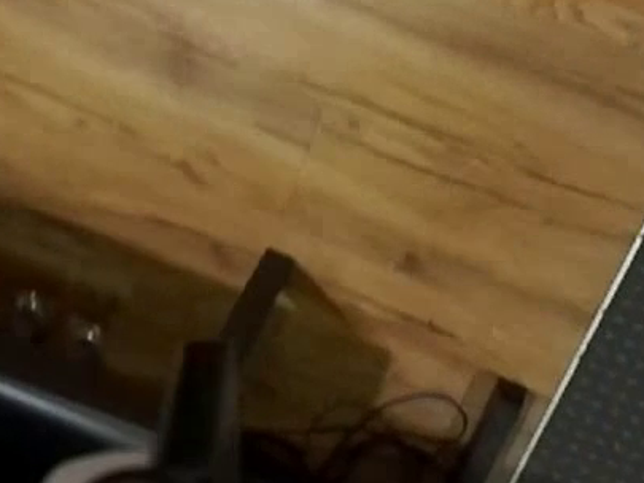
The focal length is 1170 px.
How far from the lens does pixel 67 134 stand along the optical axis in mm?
1491

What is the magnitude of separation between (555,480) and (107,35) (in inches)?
32.14

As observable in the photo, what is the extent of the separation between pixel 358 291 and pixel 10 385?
1.736 ft

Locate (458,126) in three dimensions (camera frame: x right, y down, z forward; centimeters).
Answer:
(16.4, -13.8, 139.6)

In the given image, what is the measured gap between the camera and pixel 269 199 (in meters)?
1.476

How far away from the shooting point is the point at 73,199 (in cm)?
152.1

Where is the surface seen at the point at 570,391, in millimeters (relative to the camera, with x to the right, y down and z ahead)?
(320, 194, 1493)

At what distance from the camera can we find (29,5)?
56.58 inches

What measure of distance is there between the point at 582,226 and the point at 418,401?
0.327 meters

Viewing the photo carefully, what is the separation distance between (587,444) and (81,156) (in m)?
0.755

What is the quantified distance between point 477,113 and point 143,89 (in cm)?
41.1

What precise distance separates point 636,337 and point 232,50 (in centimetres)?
61.4

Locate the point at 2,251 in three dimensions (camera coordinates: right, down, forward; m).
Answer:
(-0.426, 0.014, 1.564)

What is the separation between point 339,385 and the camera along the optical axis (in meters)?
1.558

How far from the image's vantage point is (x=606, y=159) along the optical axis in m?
1.380

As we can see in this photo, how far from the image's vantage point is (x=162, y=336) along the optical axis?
5.145 ft

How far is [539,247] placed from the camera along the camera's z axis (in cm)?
144.0

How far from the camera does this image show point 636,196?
1.391 metres
